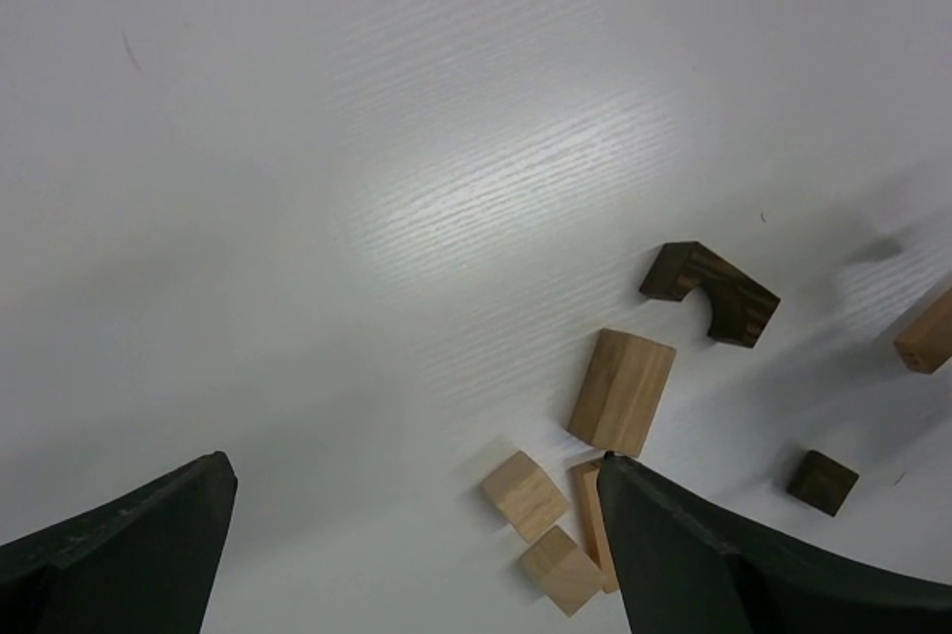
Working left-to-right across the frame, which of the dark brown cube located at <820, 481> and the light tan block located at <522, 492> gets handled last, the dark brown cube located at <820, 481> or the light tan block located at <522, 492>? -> The dark brown cube
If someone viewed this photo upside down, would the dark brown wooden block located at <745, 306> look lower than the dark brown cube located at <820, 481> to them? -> Yes
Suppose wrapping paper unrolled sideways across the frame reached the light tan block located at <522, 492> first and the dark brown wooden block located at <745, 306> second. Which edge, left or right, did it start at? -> Left
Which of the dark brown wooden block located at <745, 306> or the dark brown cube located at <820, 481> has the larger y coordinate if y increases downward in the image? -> The dark brown cube
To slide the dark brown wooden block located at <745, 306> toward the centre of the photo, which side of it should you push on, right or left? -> Right
